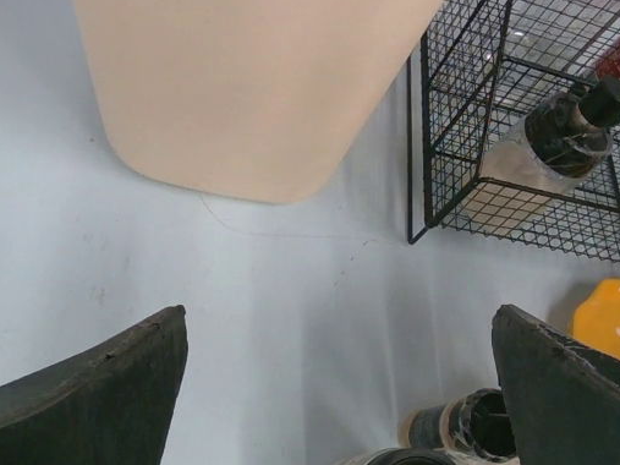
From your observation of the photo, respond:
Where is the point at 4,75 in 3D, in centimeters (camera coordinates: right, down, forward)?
(-23.7, -12.2, 42.7)

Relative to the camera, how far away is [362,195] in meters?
0.460

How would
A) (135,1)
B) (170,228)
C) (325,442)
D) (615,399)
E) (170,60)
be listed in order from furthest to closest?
(170,228) → (325,442) → (170,60) → (135,1) → (615,399)

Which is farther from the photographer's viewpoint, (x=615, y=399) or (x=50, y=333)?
(x=50, y=333)

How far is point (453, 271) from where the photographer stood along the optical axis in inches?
17.69

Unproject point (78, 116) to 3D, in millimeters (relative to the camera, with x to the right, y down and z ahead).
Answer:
(-180, -90, 427)

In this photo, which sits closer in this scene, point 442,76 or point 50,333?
point 50,333

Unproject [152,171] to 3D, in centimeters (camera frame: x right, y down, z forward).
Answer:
(-11.7, -4.5, 40.2)

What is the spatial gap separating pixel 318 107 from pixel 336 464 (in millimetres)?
234

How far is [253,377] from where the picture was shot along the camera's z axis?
371 mm

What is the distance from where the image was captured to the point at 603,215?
20.50 inches

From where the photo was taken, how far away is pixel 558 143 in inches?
13.57

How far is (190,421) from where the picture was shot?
1.146 ft

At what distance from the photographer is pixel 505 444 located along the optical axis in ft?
0.928

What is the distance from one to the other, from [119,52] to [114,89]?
0.130 feet

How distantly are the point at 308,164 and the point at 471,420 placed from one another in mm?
199

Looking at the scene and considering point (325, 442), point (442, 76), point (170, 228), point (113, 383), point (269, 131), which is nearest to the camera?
point (113, 383)

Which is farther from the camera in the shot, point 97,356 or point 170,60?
point 170,60

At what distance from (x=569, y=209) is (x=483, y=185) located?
0.627ft

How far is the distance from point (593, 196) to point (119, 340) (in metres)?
0.534

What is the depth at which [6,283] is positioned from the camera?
36.0 cm

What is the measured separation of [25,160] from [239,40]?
0.742 ft

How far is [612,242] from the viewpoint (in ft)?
1.672
